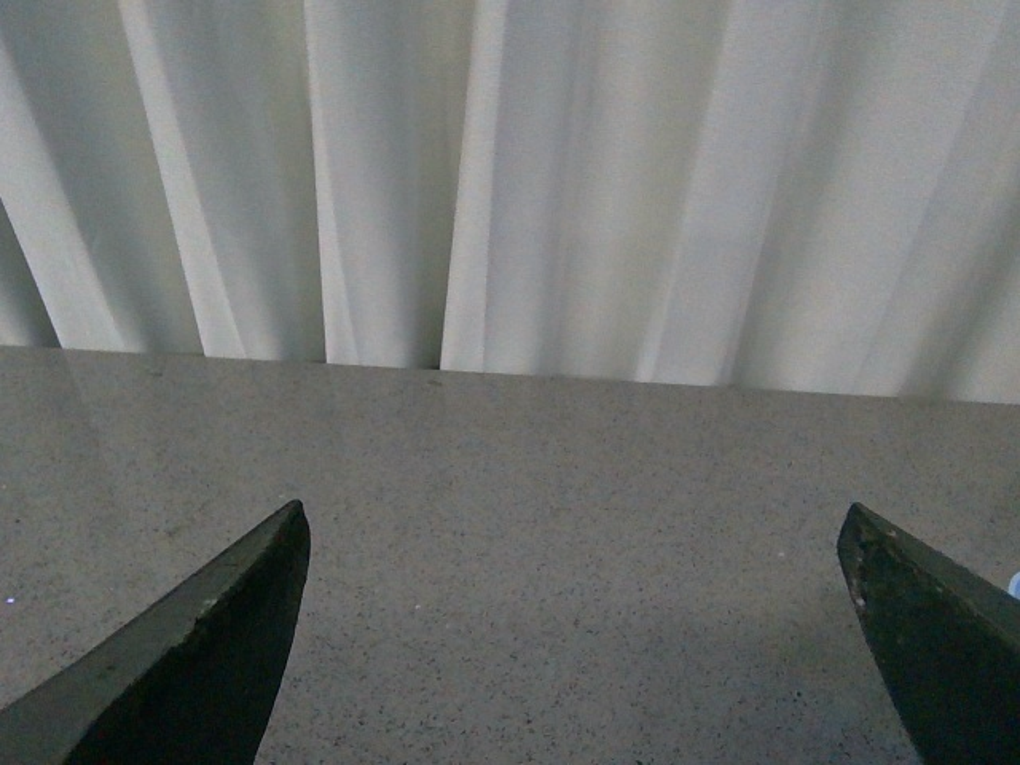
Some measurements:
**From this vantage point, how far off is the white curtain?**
0.560 m

